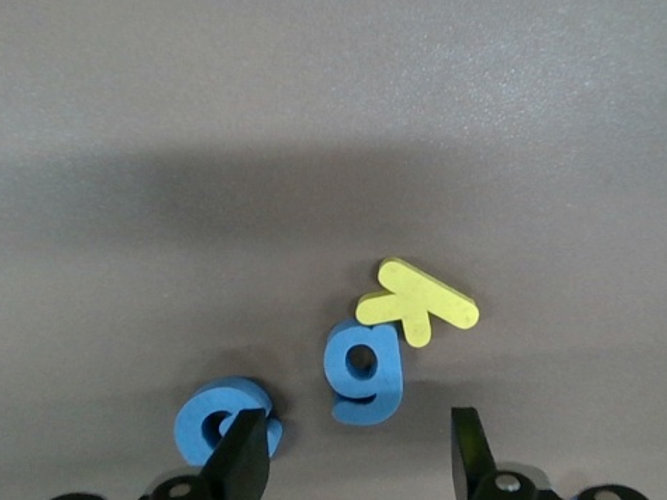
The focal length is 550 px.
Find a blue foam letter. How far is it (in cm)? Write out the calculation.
Location: (370, 393)
Edge pixels: (363, 326), (363, 424)
Size in pixels = 424 − 326 = 98 px
True size ≈ 3.1 cm
Depth = focal length × true size ÷ size in pixels = 550 × 3.1 ÷ 98 = 17.4 cm
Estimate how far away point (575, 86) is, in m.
0.156
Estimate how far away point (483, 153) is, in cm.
16.0
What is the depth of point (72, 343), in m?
0.169
